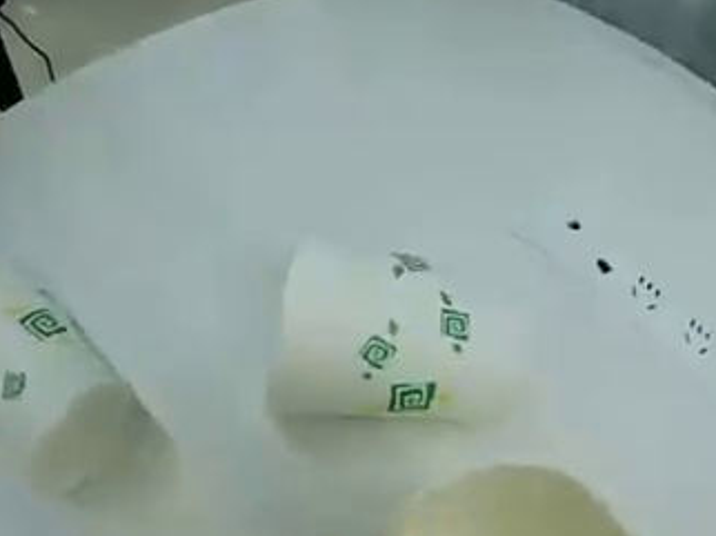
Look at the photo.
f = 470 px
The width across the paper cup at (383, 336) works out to 5.8 cm.
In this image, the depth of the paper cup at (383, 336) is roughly 14.9 cm.
